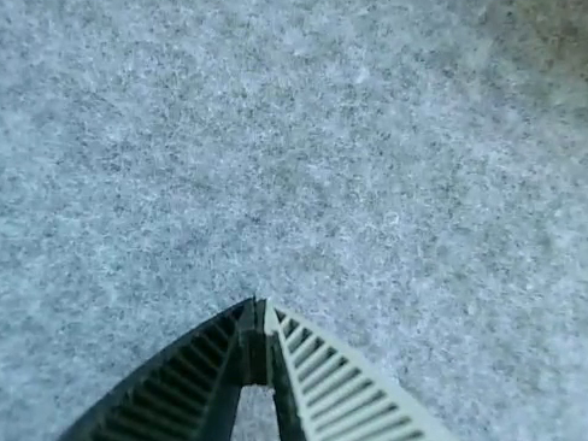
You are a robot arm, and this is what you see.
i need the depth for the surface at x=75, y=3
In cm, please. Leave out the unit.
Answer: 12.9
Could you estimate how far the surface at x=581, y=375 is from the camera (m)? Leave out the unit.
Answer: 0.141
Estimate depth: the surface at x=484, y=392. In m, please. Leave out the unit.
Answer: 0.137
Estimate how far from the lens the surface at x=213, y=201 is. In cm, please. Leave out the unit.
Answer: 13.1
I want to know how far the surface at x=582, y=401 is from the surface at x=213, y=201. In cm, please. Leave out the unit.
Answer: 10.7
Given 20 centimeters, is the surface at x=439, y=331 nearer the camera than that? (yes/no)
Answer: Yes.
